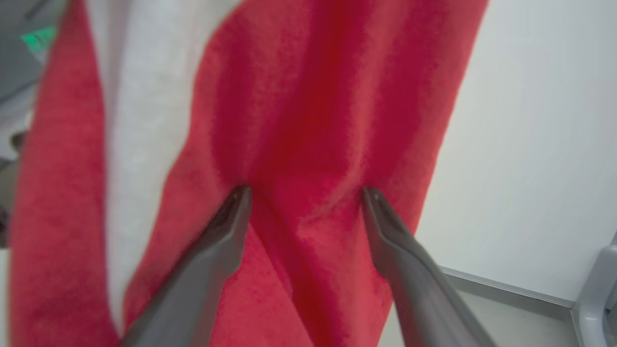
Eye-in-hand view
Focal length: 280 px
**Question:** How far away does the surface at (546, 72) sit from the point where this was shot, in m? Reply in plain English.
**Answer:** In this image, the depth of the surface at (546, 72) is roughly 0.45 m.

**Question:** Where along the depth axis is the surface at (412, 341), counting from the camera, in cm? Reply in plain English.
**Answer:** Measured from the camera, the surface at (412, 341) is 7 cm away.

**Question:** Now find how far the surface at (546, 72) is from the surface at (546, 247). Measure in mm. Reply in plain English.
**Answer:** The 3D distance between the surface at (546, 247) and the surface at (546, 72) comes to 343 mm.

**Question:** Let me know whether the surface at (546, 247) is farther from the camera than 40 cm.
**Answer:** Yes.

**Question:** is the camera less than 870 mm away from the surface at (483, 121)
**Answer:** Yes.

